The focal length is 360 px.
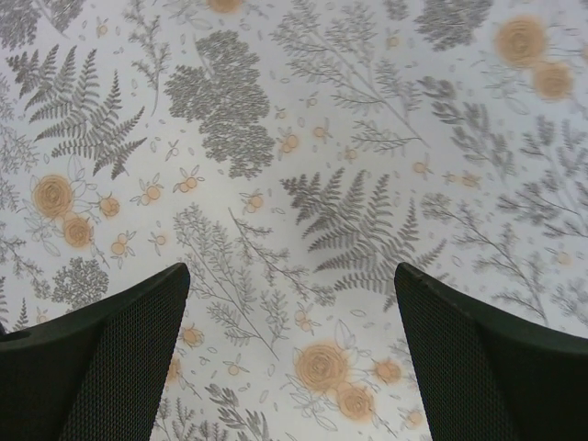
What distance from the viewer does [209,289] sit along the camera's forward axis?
12.55 inches

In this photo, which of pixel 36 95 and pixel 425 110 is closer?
pixel 425 110

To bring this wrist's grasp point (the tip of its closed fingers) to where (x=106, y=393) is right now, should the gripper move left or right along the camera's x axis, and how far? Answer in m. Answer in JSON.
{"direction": "left", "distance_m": 0.043}

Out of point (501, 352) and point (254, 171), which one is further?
point (254, 171)

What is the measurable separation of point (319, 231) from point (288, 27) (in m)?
0.177

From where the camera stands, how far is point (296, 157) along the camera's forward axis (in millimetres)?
309

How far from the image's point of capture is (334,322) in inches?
12.11

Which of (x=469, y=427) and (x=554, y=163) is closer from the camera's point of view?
(x=469, y=427)

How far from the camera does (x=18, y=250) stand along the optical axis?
0.337 m

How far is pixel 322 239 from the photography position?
0.308 meters

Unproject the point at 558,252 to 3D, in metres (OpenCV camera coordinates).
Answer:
(0.213, 0.022, 0.288)

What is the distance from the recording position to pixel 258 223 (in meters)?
0.313

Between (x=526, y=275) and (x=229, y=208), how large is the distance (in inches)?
9.98

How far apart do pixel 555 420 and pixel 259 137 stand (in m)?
0.284

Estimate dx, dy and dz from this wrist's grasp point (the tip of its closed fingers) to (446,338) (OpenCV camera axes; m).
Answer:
(0.043, 0.012, -0.050)

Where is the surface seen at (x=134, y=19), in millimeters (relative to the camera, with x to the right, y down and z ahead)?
(-144, -185, 322)

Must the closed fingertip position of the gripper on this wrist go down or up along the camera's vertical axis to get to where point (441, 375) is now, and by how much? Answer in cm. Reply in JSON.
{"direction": "down", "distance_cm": 2.4}

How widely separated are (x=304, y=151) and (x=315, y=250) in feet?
0.279

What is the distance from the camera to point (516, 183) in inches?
11.45

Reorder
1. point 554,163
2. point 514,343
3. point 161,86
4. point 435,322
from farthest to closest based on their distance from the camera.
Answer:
point 161,86
point 554,163
point 435,322
point 514,343

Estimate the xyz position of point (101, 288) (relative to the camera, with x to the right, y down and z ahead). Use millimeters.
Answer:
(-177, 59, 329)

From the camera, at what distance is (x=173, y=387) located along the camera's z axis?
0.324 m

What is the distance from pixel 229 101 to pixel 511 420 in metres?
0.301

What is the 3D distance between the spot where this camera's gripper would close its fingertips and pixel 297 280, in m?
0.164

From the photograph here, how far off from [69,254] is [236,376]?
0.191 metres

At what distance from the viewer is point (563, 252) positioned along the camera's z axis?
0.288 metres

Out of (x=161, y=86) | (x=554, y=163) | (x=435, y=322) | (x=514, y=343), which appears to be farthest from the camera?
(x=161, y=86)
